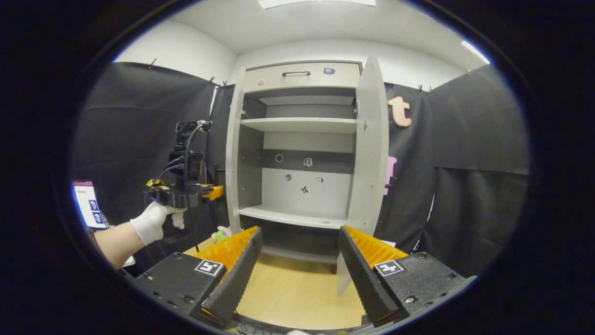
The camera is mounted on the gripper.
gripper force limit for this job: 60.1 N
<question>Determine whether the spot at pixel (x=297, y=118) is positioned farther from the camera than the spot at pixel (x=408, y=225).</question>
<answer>nope</answer>
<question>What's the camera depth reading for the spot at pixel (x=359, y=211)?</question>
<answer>39.7 centimetres</answer>
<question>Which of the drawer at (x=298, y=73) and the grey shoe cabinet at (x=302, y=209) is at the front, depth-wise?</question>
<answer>the drawer</answer>
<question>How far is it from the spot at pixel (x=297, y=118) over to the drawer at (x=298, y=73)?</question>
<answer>24.3 centimetres</answer>
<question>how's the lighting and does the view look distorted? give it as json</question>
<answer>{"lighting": "bright, from ceiling lights", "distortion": "strong fisheye with dark corners"}</answer>
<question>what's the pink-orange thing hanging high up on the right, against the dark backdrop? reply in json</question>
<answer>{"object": "a decoration shaped like the letter t"}</answer>
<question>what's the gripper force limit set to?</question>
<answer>the gripper force limit is 60.1 N.</answer>
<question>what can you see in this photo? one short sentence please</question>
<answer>there's an open grey cabinet with shelves, black curtains, a gloved hand by a black device, a lit screen and two gripper jaws.</answer>
